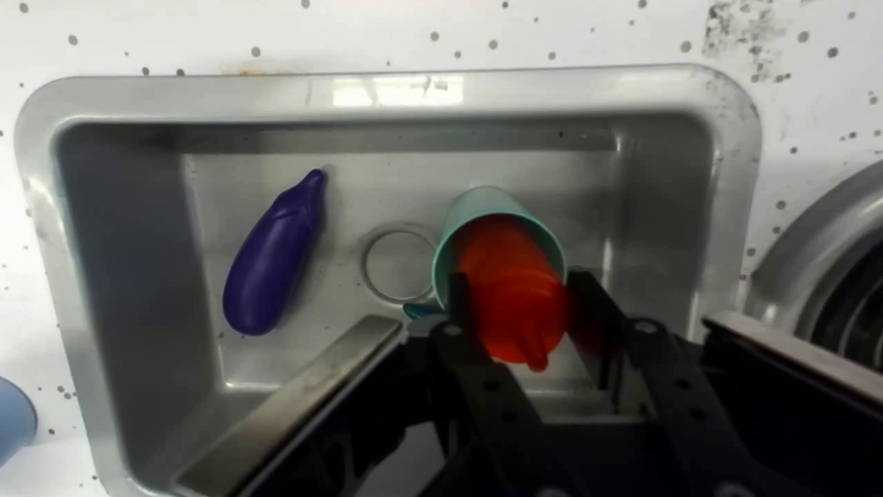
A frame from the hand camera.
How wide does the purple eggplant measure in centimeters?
3.1 centimetres.
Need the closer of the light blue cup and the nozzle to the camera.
The nozzle.
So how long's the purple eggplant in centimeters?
8.8 centimetres.
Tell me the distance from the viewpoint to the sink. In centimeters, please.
16.8 centimetres.
